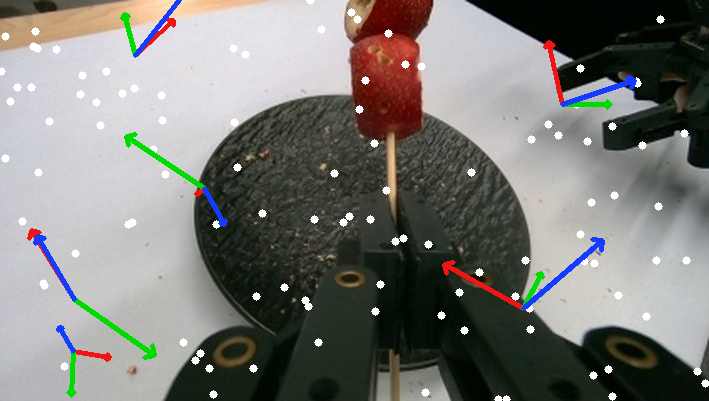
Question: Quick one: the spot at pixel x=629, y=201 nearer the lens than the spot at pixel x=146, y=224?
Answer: no

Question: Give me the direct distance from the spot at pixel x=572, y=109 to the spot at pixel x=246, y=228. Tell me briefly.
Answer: That's roughly 0.362 meters.

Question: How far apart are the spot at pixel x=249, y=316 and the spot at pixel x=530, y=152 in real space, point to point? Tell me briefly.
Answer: Somewhere around 0.277 meters.

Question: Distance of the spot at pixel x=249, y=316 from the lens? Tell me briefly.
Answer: Close to 0.169 meters.

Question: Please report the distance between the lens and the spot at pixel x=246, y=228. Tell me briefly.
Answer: 0.209 meters from the camera.

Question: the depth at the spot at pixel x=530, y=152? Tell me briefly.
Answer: Roughly 0.325 meters.

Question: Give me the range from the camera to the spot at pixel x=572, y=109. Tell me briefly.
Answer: Looks like 0.385 meters.

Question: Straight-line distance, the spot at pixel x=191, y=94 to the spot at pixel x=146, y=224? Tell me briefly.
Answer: Just about 0.130 meters.

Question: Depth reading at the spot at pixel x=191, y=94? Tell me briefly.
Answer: The camera is 0.297 meters from the spot at pixel x=191, y=94.

